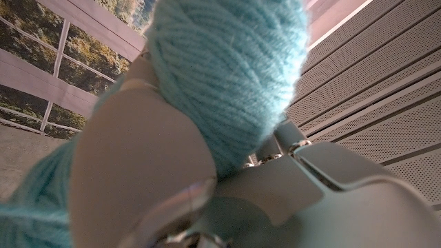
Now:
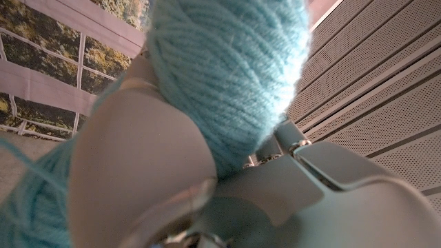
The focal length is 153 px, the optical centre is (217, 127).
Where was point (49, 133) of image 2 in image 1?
[13, 120]
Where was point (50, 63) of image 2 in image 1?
[24, 45]
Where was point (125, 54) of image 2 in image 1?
[112, 49]
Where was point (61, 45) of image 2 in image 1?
[40, 28]
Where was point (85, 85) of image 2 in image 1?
[63, 74]
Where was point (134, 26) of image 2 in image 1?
[126, 23]
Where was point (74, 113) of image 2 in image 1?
[46, 101]
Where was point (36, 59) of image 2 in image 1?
[8, 39]
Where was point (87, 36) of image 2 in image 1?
[72, 24]
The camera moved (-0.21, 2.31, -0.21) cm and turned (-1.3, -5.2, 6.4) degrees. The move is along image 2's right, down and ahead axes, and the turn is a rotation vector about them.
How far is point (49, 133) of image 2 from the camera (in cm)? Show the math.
In image 1: (13, 120)
Lens distortion: small
Corrected for the turn = (13, 120) rotated by (1.3, 5.2, -6.4) degrees = (48, 137)
Shift in y = 137 − 133 = 4 px, too small to triangulate
Estimated depth ≈ 76.8 cm
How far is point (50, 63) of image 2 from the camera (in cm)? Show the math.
In image 1: (24, 45)
Lens distortion: small, but non-square pixels can throw off triangulation
Estimated depth ≈ 53.4 cm
